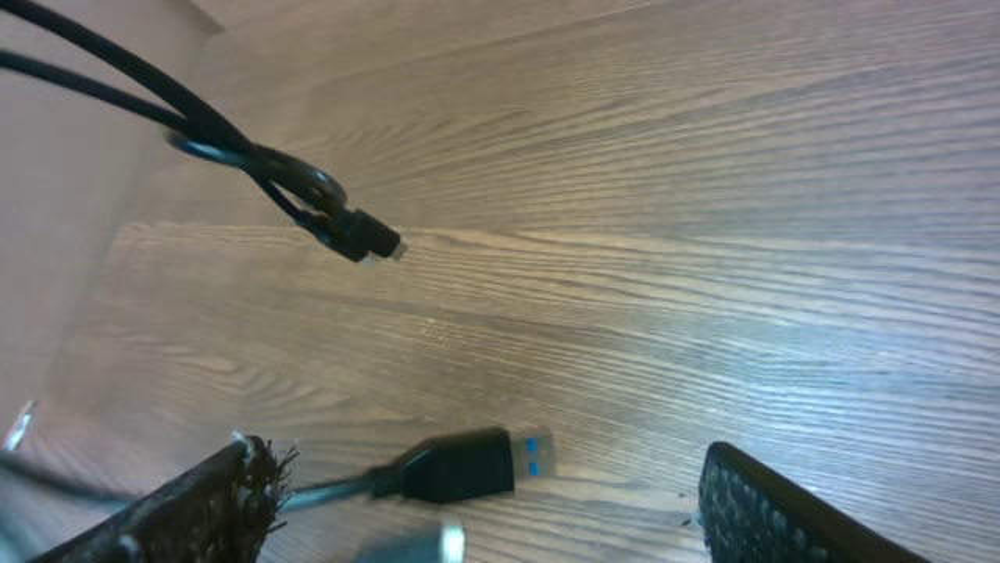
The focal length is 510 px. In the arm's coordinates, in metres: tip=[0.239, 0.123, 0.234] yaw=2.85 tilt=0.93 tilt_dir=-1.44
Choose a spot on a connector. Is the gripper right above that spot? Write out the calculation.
Connector: at (466, 466)
Going straight down, the gripper lands at: (697, 482)
Error right in the picture ≈ -0.150 m
Error up in the picture ≈ 0.010 m
Picture right, in the arm's axes = (cos(yaw), sin(yaw)) = (cos(2.85), sin(2.85)) = (-0.958, 0.287)
Picture up, in the arm's axes = (-sin(yaw), cos(yaw)) = (-0.287, -0.958)
Move = error right × picture right + error up × picture up = -0.150 × (-0.958, 0.287) + 0.010 × (-0.287, -0.958) = (0.141, -0.053) m
Target = tip + move = (0.239, 0.123) + (0.141, -0.053) = (0.380, 0.070) m
Length of the move = √(0.141² + (-0.053)²) = 0.151 m
Lined up (within 0.02 m)? 0.151 ≥ 0.02, so no
